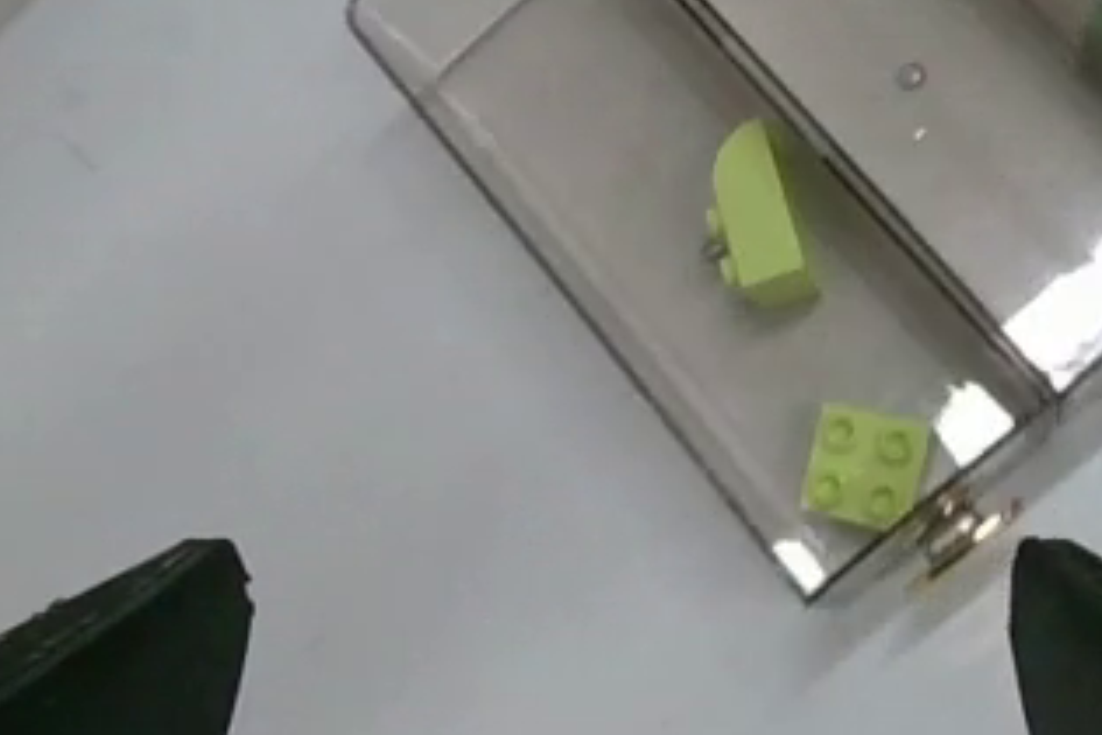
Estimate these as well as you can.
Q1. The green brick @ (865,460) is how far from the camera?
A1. Roughly 0.39m.

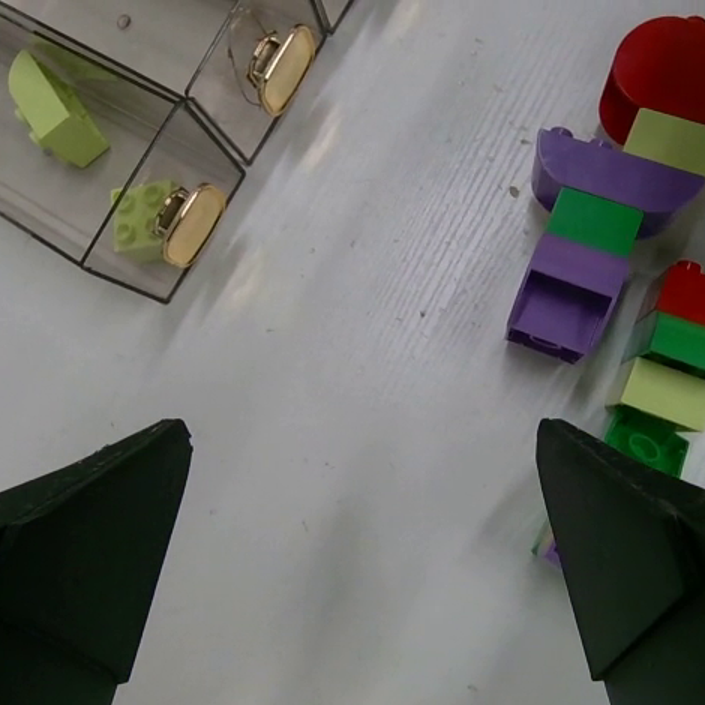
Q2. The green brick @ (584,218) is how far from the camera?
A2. Roughly 0.22m.

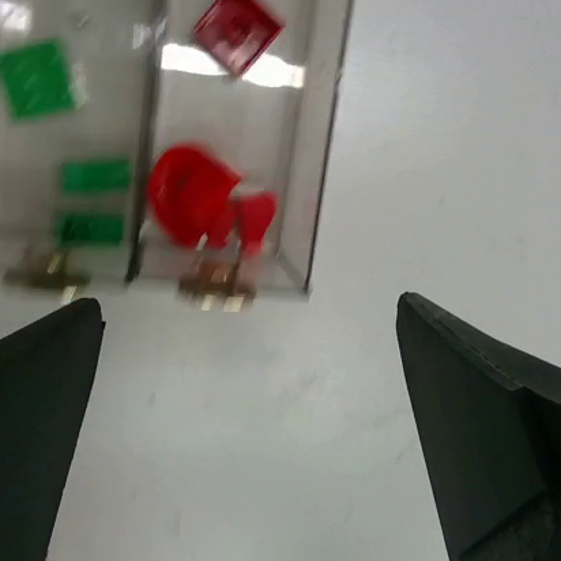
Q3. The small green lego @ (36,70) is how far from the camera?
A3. Roughly 0.24m.

